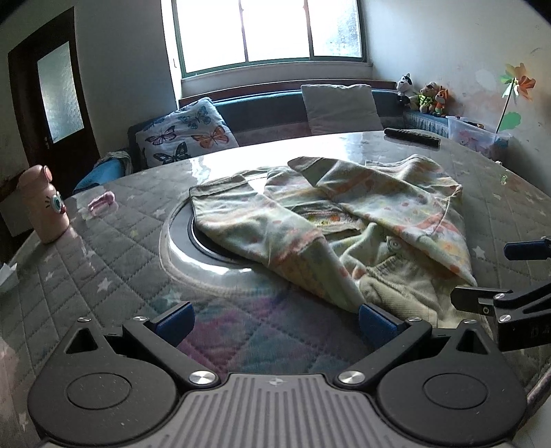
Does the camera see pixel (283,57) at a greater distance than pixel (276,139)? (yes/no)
Yes.
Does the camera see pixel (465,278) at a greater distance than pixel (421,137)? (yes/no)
No.
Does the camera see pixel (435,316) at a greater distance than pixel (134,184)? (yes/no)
No.
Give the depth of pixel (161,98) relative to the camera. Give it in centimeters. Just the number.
163.1
